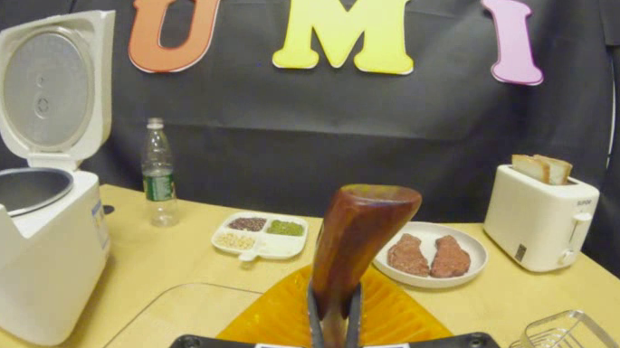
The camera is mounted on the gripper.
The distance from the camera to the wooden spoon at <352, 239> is 9.4 cm.
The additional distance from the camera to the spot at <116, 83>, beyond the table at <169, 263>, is 29.8 cm.
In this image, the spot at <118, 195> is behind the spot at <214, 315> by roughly 34.0 cm.
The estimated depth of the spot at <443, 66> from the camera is 63.9 cm.
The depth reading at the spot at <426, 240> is 49.8 cm.
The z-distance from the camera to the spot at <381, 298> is 10.7 cm.
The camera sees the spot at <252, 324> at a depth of 9.0 cm.
